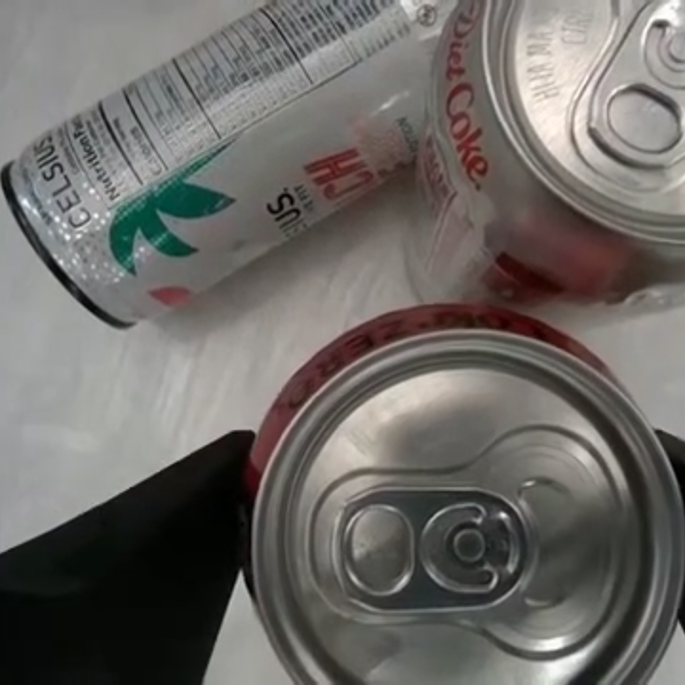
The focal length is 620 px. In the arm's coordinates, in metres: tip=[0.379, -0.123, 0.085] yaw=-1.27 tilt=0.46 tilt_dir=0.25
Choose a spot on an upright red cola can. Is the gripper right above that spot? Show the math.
Upright red cola can: pixel (467, 514)
Where the gripper would land: (435, 455)
Error right in the image ~ 0.000 m
Error up in the image ~ -0.006 m
Image right, in the arm's axes = (cos(yaw), sin(yaw)) = (cos(-1.27), sin(-1.27)) = (0.296, -0.955)
Image up, in the arm's axes = (-sin(yaw), cos(yaw)) = (0.955, 0.296)
Move = error right * image right + error up * image up = 0.000 * (0.296, -0.955) + (-0.006) * (0.955, 0.296) = (-0.006, -0.002) m
Goal = tip + move = (0.379, -0.123) + (-0.006, -0.002) = (0.373, -0.125) m
Length of the move = sqrt((-0.006)**2 + (-0.002)**2) = 0.006 m
Lined up (within 0.02 m)? 0.006 < 0.02, so yes
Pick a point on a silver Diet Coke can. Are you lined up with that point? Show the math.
Silver Diet Coke can: pixel (659, 132)
Where the gripper would land: (435, 455)
Error right in the image ~ 0.026 m
Error up in the image ~ 0.044 m
Image right, in the arm's axes = (cos(yaw), sin(yaw)) = (cos(-1.27), sin(-1.27)) = (0.296, -0.955)
Image up, in the arm's axes = (-sin(yaw), cos(yaw)) = (0.955, 0.296)
Move = error right * image right + error up * image up = 0.026 * (0.296, -0.955) + 0.044 * (0.955, 0.296) = (0.050, -0.012) m
Goal = tip + move = (0.379, -0.123) + (0.050, -0.012) = (0.429, -0.135) m
Length of the move = sqrt(0.050**2 + (-0.012)**2) = 0.051 m
Lined up (within 0.02 m)? 0.051 >= 0.02, so no
